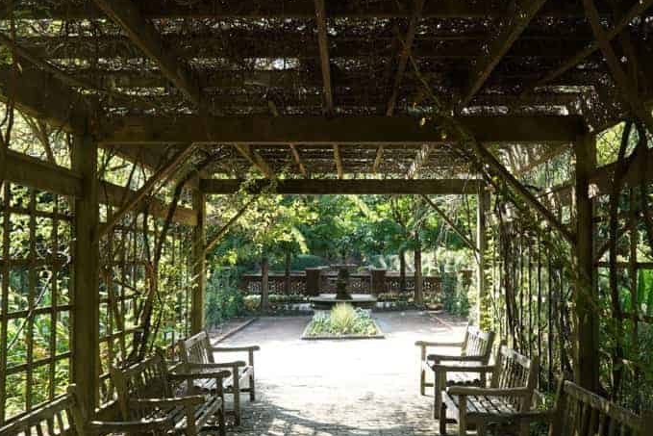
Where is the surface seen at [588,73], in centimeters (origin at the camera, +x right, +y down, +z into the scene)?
(175, -96, 442)

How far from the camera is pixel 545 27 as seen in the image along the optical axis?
12.0 ft

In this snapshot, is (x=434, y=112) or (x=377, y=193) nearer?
(x=434, y=112)

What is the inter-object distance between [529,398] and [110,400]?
331 centimetres

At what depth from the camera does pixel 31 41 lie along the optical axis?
370cm

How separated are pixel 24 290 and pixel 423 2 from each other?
3.66 metres

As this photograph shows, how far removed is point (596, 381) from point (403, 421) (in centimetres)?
207

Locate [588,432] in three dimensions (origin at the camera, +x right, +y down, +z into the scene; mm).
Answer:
(1461, 1198, 3598)

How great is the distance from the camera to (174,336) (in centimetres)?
777

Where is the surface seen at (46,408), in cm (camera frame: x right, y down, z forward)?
(-145, 98, 335)

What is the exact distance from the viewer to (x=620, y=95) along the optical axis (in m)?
4.26

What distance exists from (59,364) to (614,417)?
457 cm

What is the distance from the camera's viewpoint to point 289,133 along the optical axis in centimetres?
527

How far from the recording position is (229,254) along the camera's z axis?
9.49m

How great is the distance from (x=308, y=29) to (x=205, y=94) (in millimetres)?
1388

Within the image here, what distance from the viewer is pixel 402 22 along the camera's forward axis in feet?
12.1

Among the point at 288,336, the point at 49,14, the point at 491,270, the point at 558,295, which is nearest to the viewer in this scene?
the point at 49,14

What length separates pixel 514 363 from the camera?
517 centimetres

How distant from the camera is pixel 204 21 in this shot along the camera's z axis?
370cm

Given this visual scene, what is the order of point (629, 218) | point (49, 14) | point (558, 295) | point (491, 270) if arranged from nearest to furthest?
point (49, 14) < point (629, 218) < point (558, 295) < point (491, 270)

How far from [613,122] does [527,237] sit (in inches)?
73.6

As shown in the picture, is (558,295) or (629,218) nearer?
(629,218)

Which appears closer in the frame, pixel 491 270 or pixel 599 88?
pixel 599 88
